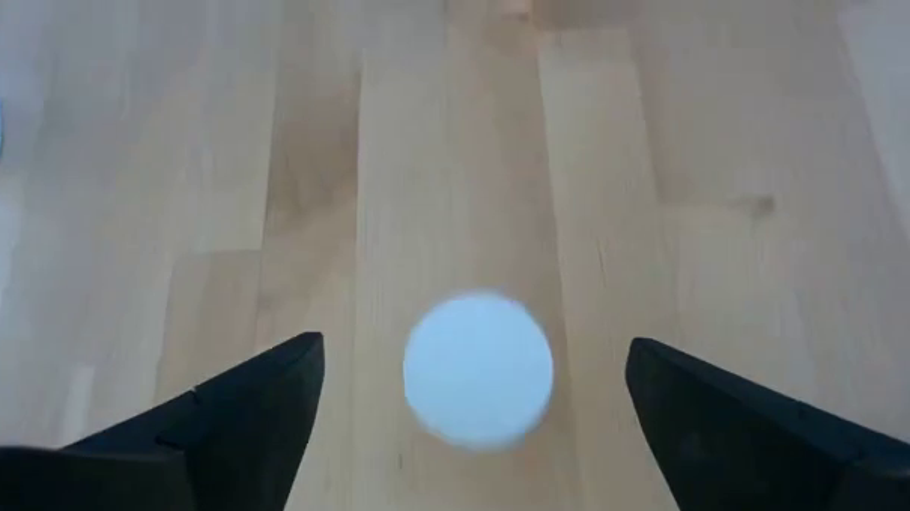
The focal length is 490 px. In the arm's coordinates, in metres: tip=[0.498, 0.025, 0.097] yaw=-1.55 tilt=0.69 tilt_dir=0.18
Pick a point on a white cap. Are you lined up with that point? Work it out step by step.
White cap: pixel (477, 370)
Going straight down, the gripper lands at: (484, 379)
Gap right in the image ≈ -0.002 m
Gap up in the image ≈ 0.002 m
Image right, in the arm's axes = (cos(yaw), sin(yaw)) = (cos(-1.55), sin(-1.55)) = (0.021, -1.000)
Image up, in the arm's axes = (-sin(yaw), cos(yaw)) = (1.000, 0.021)
Move = gap right * image right + gap up * image up = -0.002 * (0.021, -1.000) + 0.002 * (1.000, 0.021) = (0.002, 0.002) m
New position = tip + move = (0.498, 0.025) + (0.002, 0.002) = (0.500, 0.027) m
Distance to move = sqrt(0.002^2 + 0.002^2) = 0.003 m
Lined up (within 0.02 m)? 0.003 < 0.02, so yes
